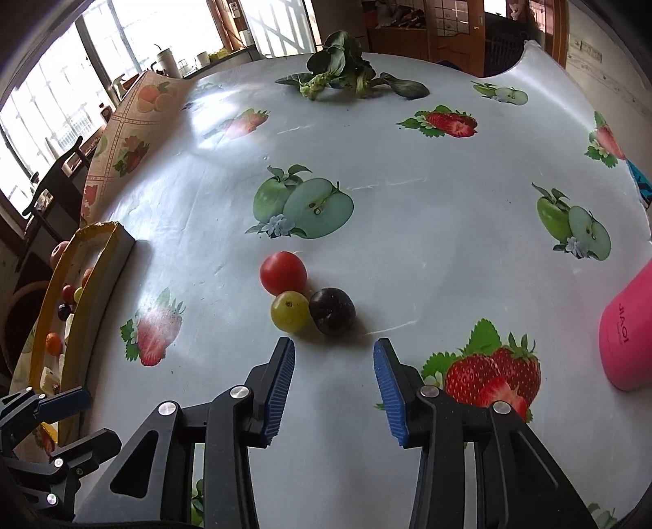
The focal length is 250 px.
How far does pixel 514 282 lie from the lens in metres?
0.14

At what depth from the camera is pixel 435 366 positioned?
12.4 cm

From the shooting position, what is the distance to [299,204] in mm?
202

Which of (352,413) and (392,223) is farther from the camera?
(392,223)

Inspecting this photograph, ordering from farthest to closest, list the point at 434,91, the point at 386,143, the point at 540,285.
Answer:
the point at 434,91 > the point at 386,143 > the point at 540,285

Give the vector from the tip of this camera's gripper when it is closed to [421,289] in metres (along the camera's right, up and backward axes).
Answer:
(0.054, 0.031, -0.020)

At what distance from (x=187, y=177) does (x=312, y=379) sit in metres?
0.28

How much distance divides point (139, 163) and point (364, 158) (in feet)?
1.29

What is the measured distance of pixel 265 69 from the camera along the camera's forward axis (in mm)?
309

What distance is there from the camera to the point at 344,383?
0.429ft

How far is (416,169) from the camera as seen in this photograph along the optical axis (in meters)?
0.20

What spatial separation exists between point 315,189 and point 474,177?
0.14 m

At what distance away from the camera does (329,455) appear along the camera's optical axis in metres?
0.11

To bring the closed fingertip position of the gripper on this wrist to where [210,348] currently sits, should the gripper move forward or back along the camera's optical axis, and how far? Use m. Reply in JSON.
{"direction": "forward", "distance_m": 0.031}

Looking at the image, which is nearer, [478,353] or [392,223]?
[478,353]

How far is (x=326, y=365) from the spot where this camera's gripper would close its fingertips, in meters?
0.02

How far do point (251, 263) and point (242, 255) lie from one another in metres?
0.01

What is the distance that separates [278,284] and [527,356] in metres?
0.16

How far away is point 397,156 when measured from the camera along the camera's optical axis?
20.7cm

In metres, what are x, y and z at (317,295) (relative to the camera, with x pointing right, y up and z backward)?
(-0.008, -0.008, -0.141)

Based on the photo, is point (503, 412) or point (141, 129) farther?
point (141, 129)

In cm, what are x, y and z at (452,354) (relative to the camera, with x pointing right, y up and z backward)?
(6.7, -4.2, -12.4)

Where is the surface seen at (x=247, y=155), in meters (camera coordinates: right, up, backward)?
(-0.094, 0.138, -0.241)

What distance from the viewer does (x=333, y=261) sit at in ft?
0.57

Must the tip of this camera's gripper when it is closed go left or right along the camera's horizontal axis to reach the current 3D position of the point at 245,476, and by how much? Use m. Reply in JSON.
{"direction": "left", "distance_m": 0.023}

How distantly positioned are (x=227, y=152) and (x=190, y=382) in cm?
24.7

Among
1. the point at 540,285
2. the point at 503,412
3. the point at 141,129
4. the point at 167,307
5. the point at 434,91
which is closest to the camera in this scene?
the point at 503,412
